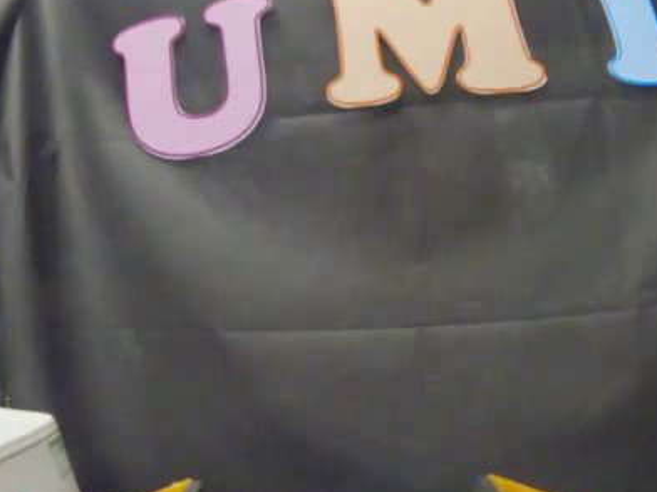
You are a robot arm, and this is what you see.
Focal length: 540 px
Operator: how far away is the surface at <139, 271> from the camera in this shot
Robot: 75.1 cm
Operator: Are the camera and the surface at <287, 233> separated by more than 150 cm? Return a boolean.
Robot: false
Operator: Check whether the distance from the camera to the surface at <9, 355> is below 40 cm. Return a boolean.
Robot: false
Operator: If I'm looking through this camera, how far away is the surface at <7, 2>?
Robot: 74.3 cm
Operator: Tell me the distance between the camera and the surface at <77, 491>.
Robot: 56.7 cm
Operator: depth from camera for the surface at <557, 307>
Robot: 71.1 cm
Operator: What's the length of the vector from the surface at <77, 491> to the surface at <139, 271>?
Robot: 36.8 cm
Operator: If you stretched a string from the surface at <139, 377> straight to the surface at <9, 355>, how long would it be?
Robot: 21.9 cm
